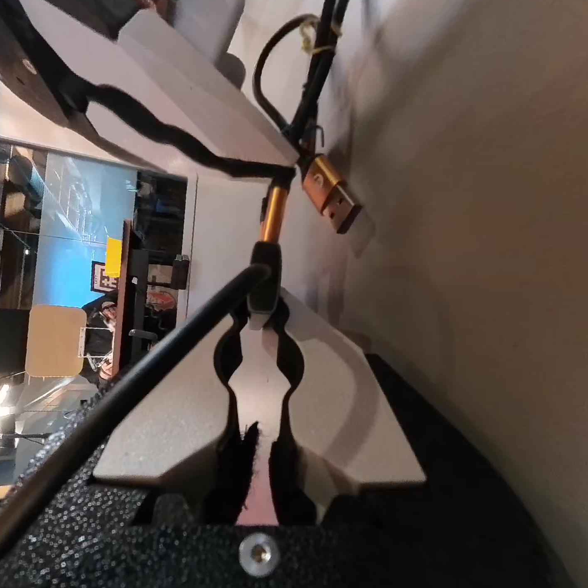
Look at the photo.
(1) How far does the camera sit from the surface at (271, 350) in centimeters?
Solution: The camera is 19.5 centimeters from the surface at (271, 350).
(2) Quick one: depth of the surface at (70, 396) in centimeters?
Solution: The surface at (70, 396) sits about 323.8 centimeters away.
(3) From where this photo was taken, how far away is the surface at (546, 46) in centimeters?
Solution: Around 8.1 centimeters.
